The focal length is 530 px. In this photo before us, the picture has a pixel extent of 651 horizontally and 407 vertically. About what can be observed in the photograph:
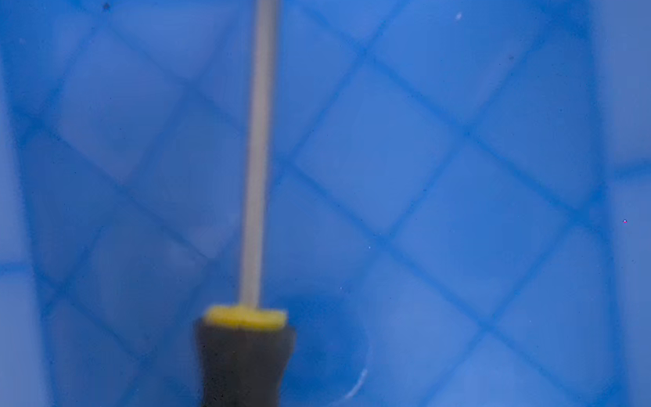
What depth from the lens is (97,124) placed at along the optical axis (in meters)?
0.108

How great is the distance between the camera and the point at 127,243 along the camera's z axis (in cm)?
10.7

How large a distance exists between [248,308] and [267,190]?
0.076 feet

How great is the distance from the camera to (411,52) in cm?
11.2

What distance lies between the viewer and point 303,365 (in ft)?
0.356

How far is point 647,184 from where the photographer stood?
10.2cm

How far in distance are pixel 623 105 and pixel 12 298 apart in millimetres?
117

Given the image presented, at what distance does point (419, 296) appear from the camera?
11.1cm

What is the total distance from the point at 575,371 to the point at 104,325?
95 millimetres

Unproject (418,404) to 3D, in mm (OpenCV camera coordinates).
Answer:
(18, 39, 110)

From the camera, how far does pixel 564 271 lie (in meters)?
0.112

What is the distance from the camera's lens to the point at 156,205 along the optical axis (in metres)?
0.108

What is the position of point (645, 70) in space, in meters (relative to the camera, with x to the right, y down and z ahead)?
(0.049, -0.019, 0.102)

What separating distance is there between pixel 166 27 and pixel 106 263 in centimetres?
4.8

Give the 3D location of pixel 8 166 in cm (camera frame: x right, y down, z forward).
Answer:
(-6.7, -0.8, 10.1)

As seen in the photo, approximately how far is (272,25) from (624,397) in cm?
9.5

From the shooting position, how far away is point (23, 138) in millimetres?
106

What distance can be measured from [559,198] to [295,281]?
0.169 feet
